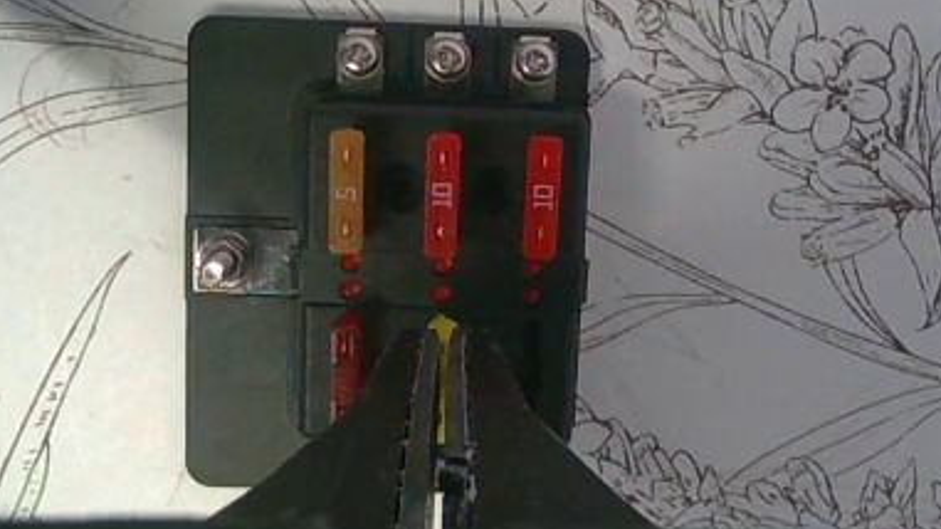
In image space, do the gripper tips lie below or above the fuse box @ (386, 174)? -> Below
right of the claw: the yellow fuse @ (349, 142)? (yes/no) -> No
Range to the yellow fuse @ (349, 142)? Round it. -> 16 cm
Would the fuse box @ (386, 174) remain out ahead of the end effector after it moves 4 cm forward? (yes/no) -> No
